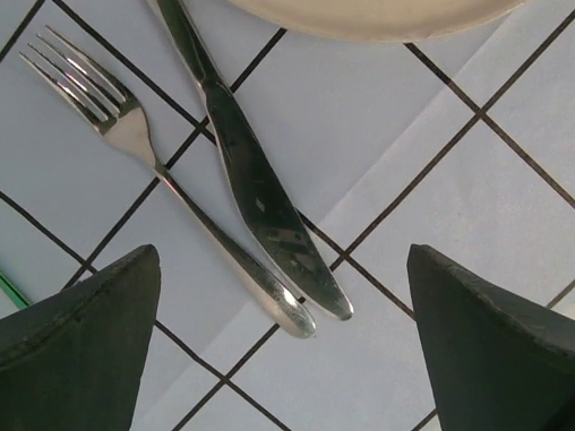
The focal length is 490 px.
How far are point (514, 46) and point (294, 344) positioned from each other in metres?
0.157

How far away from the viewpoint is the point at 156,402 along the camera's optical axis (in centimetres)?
23.4

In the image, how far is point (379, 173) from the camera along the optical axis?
205 millimetres

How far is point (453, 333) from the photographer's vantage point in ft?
0.352

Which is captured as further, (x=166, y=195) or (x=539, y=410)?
(x=166, y=195)

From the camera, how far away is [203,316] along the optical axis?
22.3 centimetres

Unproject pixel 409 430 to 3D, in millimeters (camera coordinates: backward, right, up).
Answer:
(-232, 57, -101)

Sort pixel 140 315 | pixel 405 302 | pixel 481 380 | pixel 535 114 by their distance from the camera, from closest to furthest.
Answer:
1. pixel 481 380
2. pixel 140 315
3. pixel 535 114
4. pixel 405 302

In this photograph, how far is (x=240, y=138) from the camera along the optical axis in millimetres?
201

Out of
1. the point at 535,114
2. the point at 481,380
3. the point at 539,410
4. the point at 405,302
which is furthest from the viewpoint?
the point at 405,302

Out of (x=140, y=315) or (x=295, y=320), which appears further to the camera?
(x=295, y=320)

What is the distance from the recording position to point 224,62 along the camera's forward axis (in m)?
0.197

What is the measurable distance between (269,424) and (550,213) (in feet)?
0.523

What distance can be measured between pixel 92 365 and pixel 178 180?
122 millimetres

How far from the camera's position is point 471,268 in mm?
213

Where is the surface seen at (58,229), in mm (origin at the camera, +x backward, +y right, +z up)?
(-217, -102, -6)

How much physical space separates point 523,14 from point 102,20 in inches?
6.67

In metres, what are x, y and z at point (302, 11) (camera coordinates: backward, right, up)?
(-0.182, 0.006, 0.078)

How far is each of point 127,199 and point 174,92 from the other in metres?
0.051

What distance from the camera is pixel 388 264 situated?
21.4 cm

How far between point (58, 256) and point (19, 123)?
0.198 feet

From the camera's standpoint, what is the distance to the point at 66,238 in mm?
218
